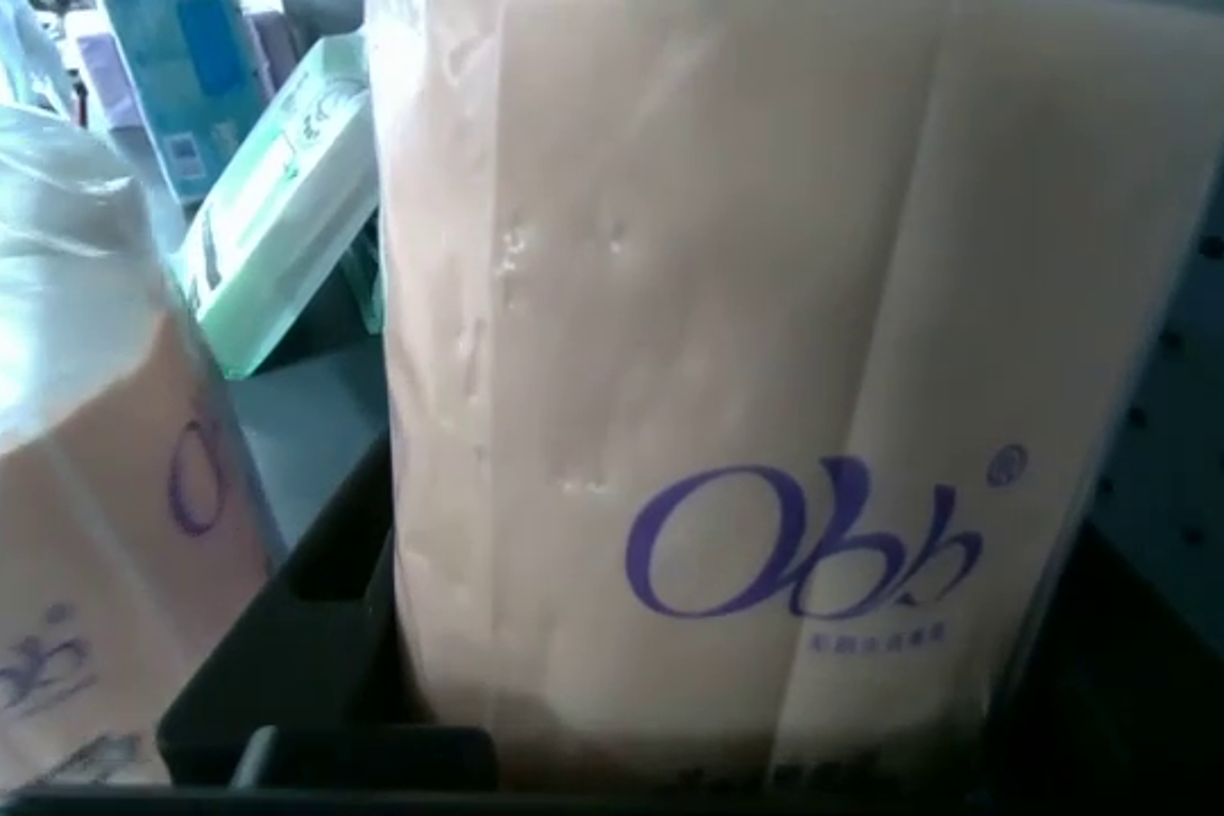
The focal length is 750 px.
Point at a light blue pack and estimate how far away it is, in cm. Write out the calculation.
Position in the image: (182, 37)
Endpoints: (138, 105), (255, 62)
Apparent span = sqrt((255 - 138)**2 + (105 - 62)**2) = 125 px
Actual span ~ 9.8 cm
Distance = focal length * actual span / apparent span = 750 * 9.8 / 125 = 58.8 cm
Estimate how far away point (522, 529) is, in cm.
6.5
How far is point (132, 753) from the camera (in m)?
0.134
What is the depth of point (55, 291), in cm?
13.1
